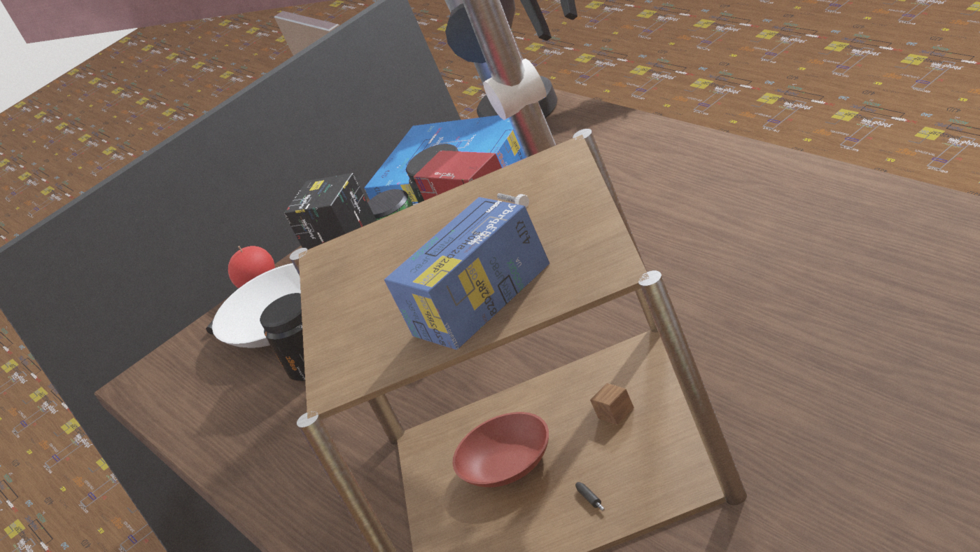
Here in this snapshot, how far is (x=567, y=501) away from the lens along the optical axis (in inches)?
60.85

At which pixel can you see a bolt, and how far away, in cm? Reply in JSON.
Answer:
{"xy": [517, 199], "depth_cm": 150.9}

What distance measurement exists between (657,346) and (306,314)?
42.9cm

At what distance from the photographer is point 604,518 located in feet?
4.935

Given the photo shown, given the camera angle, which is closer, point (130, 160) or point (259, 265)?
point (259, 265)

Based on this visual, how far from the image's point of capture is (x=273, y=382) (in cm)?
197.1

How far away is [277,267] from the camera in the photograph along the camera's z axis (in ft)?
7.335

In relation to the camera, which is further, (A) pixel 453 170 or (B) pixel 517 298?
(A) pixel 453 170

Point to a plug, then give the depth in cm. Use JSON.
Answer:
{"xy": [589, 495], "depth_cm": 152.5}

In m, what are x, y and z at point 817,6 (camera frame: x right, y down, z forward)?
(0.930, -0.764, 4.210)

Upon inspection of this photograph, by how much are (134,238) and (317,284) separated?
0.997m

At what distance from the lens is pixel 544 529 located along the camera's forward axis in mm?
1524

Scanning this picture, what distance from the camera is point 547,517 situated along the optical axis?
1.538 metres

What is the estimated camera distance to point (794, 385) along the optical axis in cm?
157.0

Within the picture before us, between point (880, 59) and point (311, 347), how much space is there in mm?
2736

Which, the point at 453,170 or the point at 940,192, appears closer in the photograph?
the point at 940,192

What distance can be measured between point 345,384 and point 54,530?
2.362 m

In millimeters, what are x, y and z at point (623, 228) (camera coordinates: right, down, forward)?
(127, -46, 1413)

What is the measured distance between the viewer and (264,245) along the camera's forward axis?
259.8 centimetres
